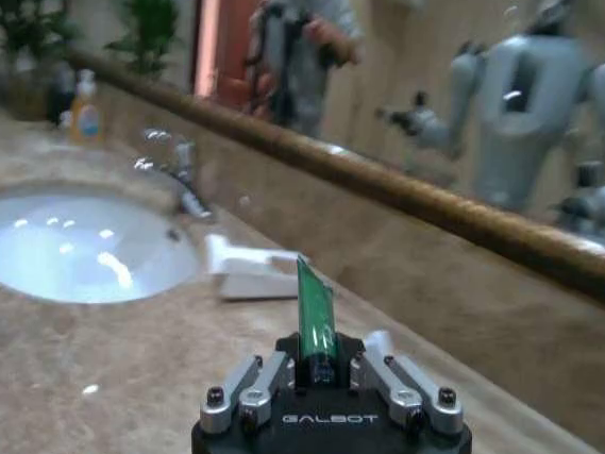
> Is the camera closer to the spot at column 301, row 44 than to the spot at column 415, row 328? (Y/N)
N
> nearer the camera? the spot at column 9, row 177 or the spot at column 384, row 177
spot at column 384, row 177
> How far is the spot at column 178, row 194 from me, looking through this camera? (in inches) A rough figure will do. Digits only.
29
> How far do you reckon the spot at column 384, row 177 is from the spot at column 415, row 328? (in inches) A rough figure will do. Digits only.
7
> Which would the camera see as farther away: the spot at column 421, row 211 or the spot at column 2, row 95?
spot at column 2, row 95
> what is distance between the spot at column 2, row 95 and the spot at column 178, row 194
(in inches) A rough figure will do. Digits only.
31
